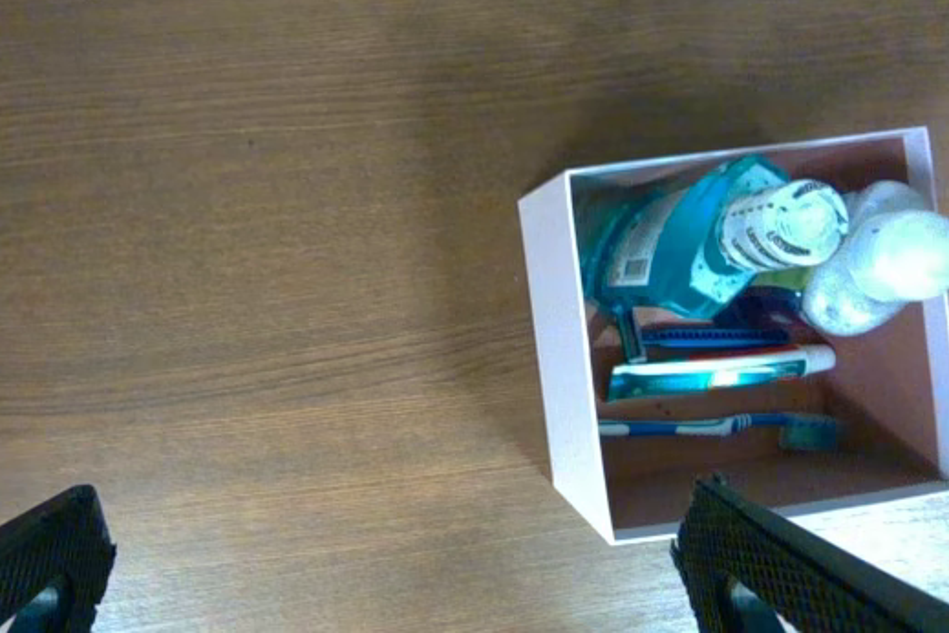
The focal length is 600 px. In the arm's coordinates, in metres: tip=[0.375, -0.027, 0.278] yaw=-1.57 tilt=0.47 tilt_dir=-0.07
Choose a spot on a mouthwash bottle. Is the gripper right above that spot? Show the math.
Mouthwash bottle: pixel (723, 229)
Going straight down, the gripper lands at: (381, 363)
Error right in the image: about 0.144 m
Error up in the image: about 0.069 m
Image right, in the arm's axes = (cos(yaw), sin(yaw)) = (cos(-1.57), sin(-1.57)) = (0.001, -1.000)
Image up, in the arm's axes = (-sin(yaw), cos(yaw)) = (1.000, 0.001)
Move = error right * image right + error up * image up = 0.144 * (0.001, -1.000) + 0.069 * (1.000, 0.001) = (0.069, -0.144) m
Goal = tip + move = (0.375, -0.027) + (0.069, -0.144) = (0.444, -0.171) m
Distance to move = sqrt(0.069^2 + (-0.144)^2) = 0.160 m
Lined up (within 0.02 m)? 0.160 >= 0.02, so no
